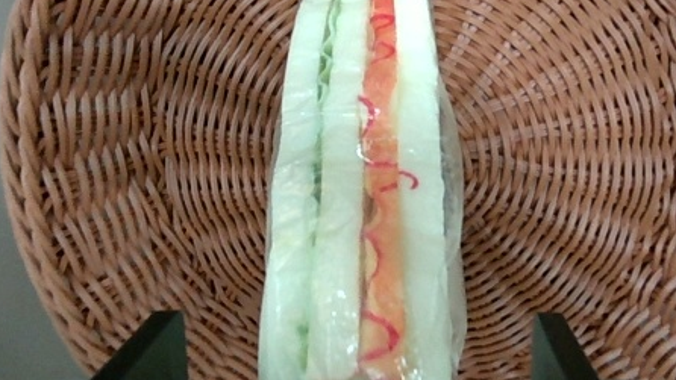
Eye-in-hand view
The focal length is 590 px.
1. What lateral offset separates the sandwich located at (366, 217) from the gripper's fingertips, in centimeters? Tell me briefly.
Around 0.1cm right.
2. What's the distance from my viewpoint to the sandwich located at (366, 217), in centimeters? Tell me briefly.
About 16.0cm.
